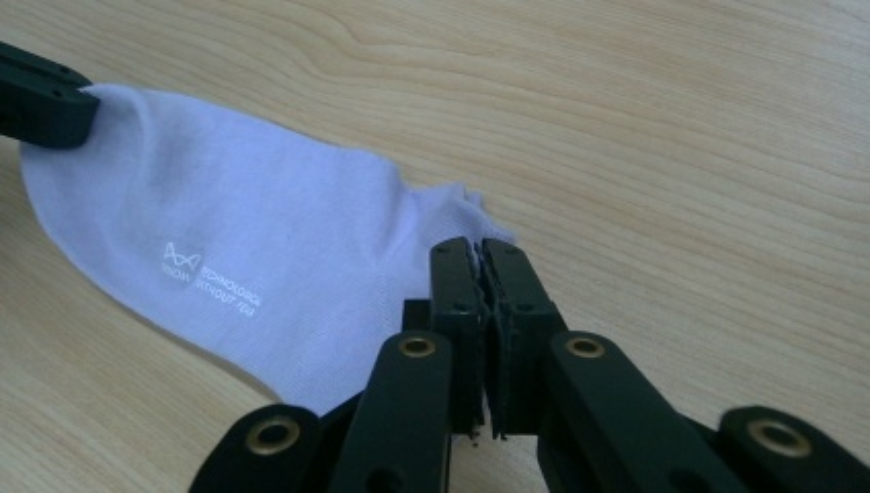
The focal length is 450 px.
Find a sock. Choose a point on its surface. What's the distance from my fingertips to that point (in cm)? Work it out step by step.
Where the fingertips would meet: at (469, 272), depth ≈ 11.2 cm
Sock: at (255, 231), depth ≈ 16.0 cm
Ahead = object depth - fingertip depth = 16.0 - 11.2 = 4.8 cm
Right of the fingertips ≈ -7.3 cm
Down from the fingertips ≈ -1.2 cm
Total distance = sqrt(ahead^2 + right^2 + down^2) = sqrt(4.8^2 + (-7.3)^2 + (-1.2)^2) = 8.8 cm
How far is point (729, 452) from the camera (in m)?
0.055
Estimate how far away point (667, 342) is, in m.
0.139
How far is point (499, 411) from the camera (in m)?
0.078
